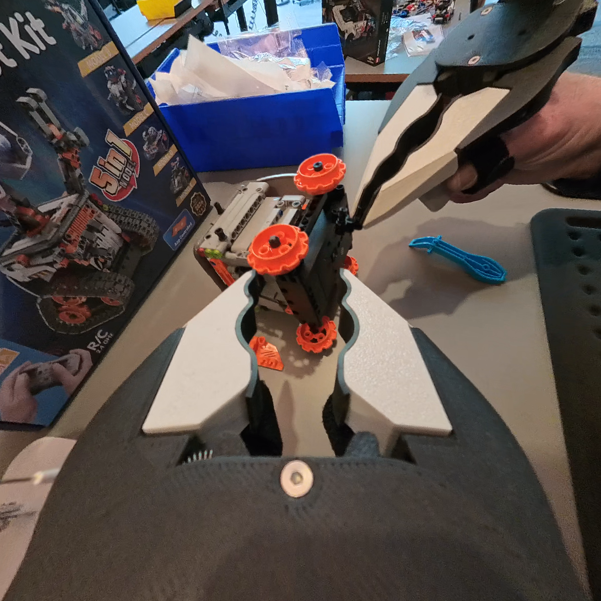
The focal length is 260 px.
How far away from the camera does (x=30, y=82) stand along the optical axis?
0.608 feet

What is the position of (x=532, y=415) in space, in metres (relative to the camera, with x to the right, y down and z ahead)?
(0.184, 0.091, 0.207)

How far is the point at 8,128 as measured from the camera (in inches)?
7.11

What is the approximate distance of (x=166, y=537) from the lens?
1.66 inches

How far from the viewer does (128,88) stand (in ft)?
0.802

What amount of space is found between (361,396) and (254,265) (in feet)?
0.363

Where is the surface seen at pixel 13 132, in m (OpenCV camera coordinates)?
(-0.205, -0.120, 0.183)

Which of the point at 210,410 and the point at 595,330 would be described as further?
the point at 595,330

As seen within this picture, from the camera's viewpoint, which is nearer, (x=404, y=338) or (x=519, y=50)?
(x=404, y=338)

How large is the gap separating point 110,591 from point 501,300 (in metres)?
0.318

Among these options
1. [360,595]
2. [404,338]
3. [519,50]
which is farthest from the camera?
[519,50]

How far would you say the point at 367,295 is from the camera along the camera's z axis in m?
0.110

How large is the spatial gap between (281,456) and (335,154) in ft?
1.362

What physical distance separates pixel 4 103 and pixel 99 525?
277mm

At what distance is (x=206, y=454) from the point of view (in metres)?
0.066

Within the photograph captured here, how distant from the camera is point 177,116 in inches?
13.66

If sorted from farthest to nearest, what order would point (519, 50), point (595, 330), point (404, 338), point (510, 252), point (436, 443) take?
point (510, 252), point (595, 330), point (519, 50), point (404, 338), point (436, 443)

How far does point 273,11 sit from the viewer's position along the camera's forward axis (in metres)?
1.038

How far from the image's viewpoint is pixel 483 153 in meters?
0.157

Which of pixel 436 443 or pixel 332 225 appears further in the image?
pixel 332 225

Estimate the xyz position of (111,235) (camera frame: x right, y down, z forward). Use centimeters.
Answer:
(-19.0, -6.6, 25.9)

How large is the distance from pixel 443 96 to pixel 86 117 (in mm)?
285

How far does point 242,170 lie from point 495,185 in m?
0.348
